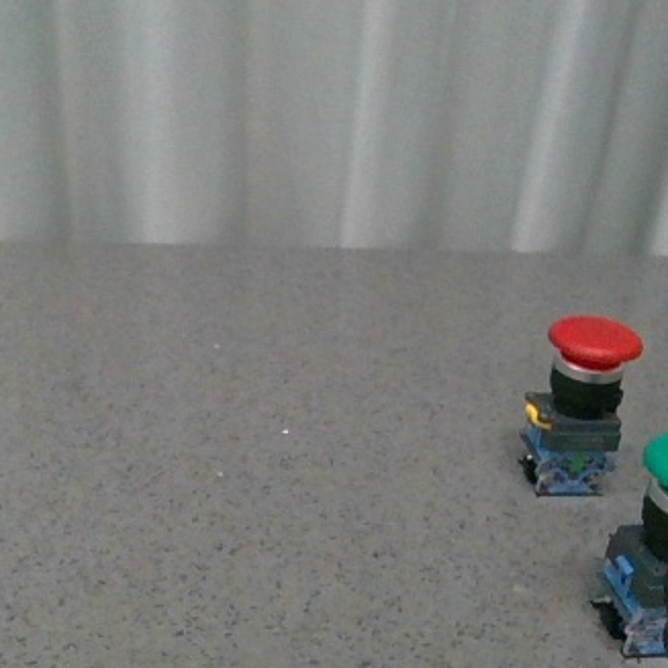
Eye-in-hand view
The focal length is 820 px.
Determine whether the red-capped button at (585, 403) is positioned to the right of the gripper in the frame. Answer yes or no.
Yes.
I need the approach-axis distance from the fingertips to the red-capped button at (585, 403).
8.8 in.
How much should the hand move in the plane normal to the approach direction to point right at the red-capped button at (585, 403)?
Right: 5.5 in, then down: 4.2 in.
